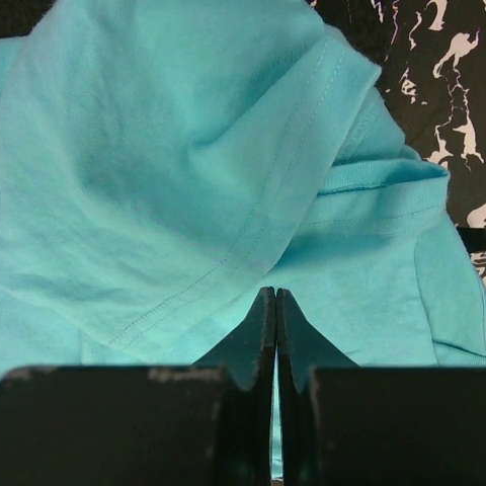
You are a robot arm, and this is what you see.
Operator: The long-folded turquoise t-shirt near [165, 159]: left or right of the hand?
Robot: left
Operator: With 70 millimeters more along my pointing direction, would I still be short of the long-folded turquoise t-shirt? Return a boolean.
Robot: false
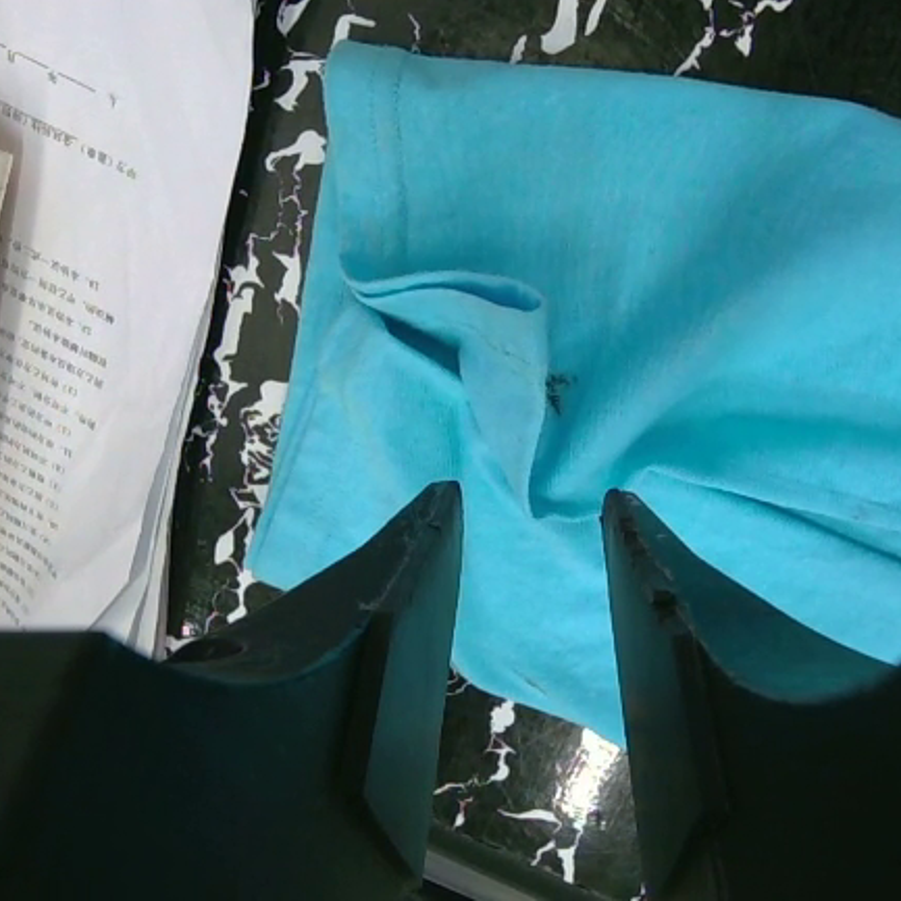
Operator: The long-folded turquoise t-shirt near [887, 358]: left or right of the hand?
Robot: right
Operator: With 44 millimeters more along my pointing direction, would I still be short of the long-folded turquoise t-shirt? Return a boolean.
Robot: true
